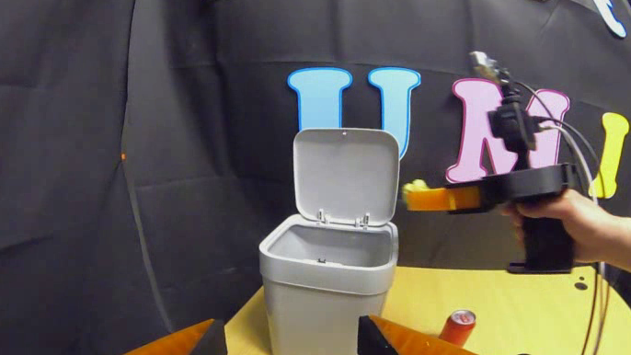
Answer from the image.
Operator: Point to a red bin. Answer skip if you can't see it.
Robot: skip
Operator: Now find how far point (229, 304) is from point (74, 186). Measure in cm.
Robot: Approximately 69.7 cm
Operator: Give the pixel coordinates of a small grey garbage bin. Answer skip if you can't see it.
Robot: (327, 289)
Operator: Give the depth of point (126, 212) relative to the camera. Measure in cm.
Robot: Approximately 66.1 cm
